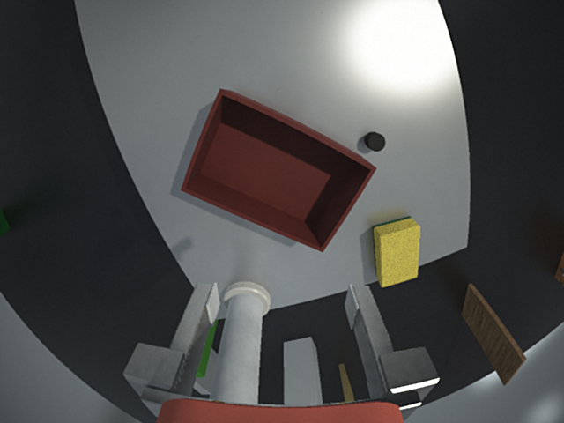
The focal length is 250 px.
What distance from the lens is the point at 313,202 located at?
1.261 ft

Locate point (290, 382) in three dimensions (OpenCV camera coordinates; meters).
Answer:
(0.057, 1.168, 1.465)

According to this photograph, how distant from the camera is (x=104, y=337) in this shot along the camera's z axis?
1.928 metres

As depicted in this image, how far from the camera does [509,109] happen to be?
3.416 feet

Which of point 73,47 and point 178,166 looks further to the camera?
point 73,47

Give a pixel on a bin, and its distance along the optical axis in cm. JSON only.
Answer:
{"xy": [275, 171], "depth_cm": 36.3}

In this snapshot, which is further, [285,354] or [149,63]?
[285,354]

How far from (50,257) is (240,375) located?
2.291m

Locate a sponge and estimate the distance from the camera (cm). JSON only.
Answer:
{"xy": [396, 250], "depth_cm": 38.3}

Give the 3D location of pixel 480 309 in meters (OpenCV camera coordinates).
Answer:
(1.537, 0.760, 1.433)

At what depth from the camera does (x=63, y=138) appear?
43.86 inches

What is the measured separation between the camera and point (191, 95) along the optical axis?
1.040ft

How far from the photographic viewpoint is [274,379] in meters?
2.092

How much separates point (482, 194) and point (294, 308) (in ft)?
4.875

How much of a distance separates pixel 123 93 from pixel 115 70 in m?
0.044

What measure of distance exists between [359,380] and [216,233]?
2.628m

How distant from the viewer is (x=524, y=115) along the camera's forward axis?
1041 mm

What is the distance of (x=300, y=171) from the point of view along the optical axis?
36.4 centimetres

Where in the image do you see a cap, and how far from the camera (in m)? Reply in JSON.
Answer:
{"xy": [374, 141], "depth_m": 0.327}

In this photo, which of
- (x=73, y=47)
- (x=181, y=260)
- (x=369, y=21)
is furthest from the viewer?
(x=73, y=47)
